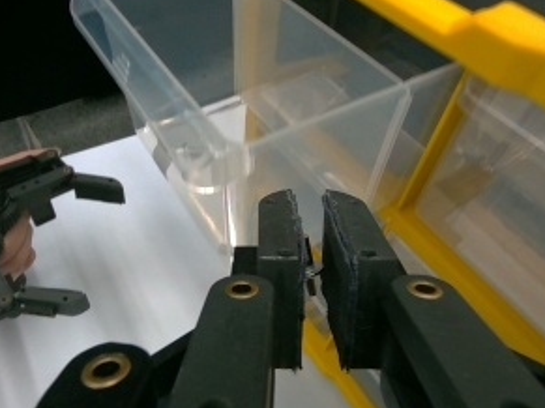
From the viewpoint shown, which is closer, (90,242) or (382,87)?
(382,87)

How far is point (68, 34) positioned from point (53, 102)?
0.250 m

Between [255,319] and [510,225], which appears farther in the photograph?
[510,225]

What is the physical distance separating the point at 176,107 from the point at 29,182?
240 mm

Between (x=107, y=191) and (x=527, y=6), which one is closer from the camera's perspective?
(x=527, y=6)

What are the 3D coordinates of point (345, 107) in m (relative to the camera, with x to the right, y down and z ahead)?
(0.021, -0.028, 0.119)

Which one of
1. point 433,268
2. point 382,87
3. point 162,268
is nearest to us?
point 382,87

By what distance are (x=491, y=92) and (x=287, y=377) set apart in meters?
0.293

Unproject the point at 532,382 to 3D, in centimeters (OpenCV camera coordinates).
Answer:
(3.3, 2.2, 5.1)

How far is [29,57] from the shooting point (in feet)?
3.972

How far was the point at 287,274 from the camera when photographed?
3.11 inches

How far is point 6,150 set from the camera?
132.9 cm

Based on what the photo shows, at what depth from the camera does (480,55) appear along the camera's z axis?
0.416 ft

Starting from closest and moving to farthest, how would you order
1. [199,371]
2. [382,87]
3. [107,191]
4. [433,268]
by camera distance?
1. [199,371]
2. [382,87]
3. [433,268]
4. [107,191]

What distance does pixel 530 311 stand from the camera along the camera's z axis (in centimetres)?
16.4

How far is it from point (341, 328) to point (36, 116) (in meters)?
1.627

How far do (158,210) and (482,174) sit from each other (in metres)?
0.364

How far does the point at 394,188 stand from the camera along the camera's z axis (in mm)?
188

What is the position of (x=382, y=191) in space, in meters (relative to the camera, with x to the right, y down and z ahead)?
(0.051, -0.006, 0.186)

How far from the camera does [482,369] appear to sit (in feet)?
0.175

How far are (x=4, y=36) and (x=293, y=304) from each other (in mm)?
1388

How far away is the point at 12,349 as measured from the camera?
1.140 ft

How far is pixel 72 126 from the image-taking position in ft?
4.675
